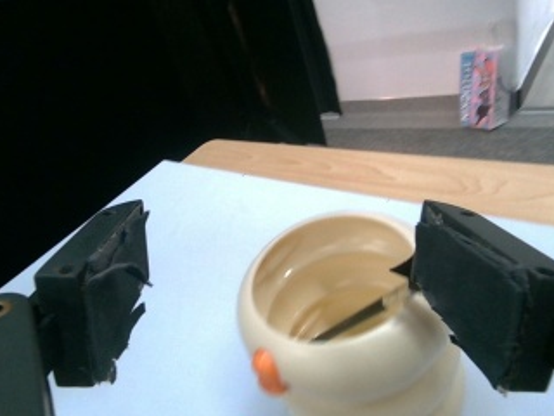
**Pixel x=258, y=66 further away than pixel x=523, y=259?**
Yes

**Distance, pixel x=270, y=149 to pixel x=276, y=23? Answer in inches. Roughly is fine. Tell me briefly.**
Approximately 34 inches.

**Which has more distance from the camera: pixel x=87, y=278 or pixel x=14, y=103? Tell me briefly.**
pixel x=14, y=103

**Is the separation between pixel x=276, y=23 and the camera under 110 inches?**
Yes

